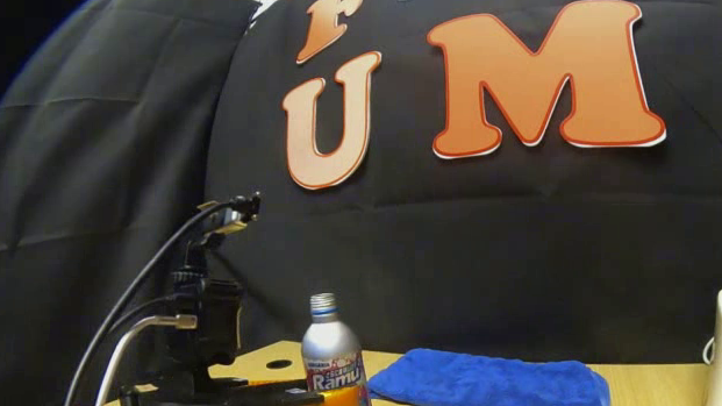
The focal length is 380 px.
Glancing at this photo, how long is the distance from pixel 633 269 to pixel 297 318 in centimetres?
75.1

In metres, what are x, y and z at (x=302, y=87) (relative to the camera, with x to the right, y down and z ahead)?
(-0.167, -0.334, 0.910)

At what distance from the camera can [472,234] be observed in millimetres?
590

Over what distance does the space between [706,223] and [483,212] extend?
349 millimetres

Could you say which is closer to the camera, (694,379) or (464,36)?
(694,379)

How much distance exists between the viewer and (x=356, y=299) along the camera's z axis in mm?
754

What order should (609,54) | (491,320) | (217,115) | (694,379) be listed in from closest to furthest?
(694,379), (609,54), (491,320), (217,115)

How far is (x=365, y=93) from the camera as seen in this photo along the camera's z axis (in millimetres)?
761

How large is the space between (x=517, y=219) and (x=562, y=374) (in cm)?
27.6

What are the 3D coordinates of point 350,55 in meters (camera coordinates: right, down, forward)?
(-0.054, -0.391, 0.815)

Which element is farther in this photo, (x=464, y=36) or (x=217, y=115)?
(x=217, y=115)

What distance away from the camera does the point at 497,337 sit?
0.556 meters

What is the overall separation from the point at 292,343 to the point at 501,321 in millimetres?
540

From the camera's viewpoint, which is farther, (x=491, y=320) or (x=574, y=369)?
(x=491, y=320)

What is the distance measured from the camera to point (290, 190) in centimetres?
89.9

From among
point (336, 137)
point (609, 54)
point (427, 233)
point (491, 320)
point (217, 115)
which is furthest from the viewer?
point (217, 115)

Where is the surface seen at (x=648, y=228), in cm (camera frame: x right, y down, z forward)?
(38.9, 1.9, 40.4)

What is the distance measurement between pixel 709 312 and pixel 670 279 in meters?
0.090

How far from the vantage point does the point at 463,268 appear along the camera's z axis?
600 mm

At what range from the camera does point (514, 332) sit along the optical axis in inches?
21.11

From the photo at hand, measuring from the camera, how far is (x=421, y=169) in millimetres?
659

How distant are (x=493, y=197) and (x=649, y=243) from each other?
0.256 metres

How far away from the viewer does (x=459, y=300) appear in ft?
1.981
